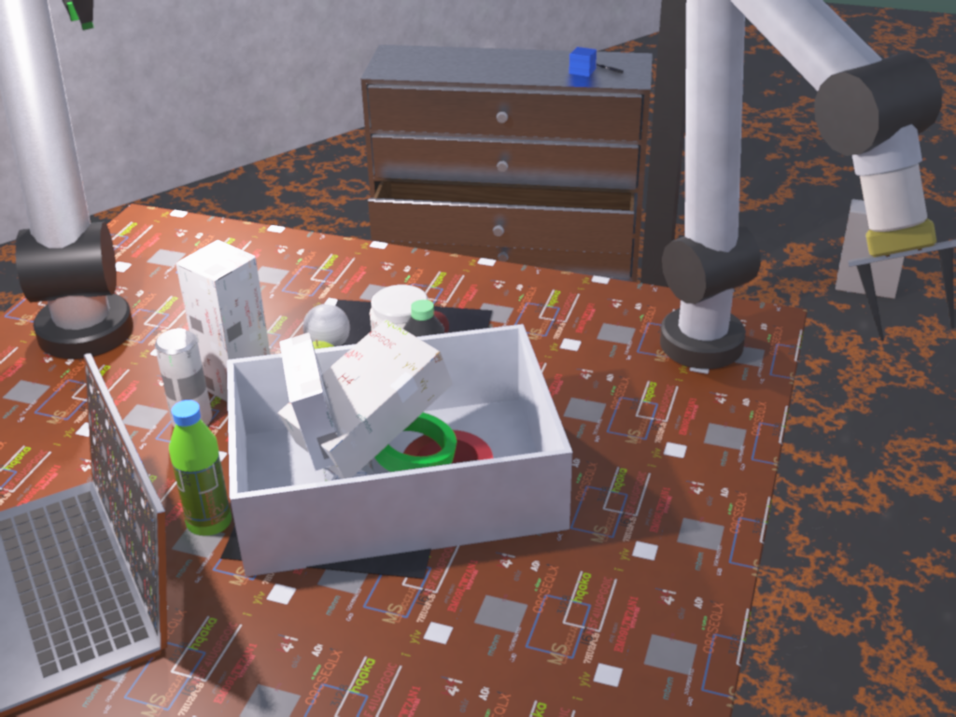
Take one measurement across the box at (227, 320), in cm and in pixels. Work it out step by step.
True size ≈ 10.1 cm
Opposite edges: (189, 328), (264, 313)
Size in pixels = sqrt((264 - 189)^2 + (328 - 313)^2) = 76 px
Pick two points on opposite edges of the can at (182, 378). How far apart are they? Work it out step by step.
True size ≈ 5.1 cm
Opposite edges: (163, 382), (204, 374)
Size in pixels = sqrt((204 - 163)^2 + (382 - 374)^2) = 42 px
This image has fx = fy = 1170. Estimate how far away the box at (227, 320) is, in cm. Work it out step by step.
Distance from the camera = focal length * true size / size in pixels = 1170 * 10.1 / 76 = 155.5 cm
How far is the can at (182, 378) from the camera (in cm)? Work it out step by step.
Distance from the camera = focal length * true size / size in pixels = 1170 * 5.1 / 42 = 142.1 cm
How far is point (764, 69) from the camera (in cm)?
478.9
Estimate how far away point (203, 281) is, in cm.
148.9
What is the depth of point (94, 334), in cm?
167.7
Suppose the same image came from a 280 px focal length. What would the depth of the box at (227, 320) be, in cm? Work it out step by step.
Distance from the camera = focal length * true size / size in pixels = 280 * 10.1 / 76 = 37.2 cm
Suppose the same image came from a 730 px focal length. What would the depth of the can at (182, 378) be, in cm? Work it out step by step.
Distance from the camera = focal length * true size / size in pixels = 730 * 5.1 / 42 = 88.6 cm
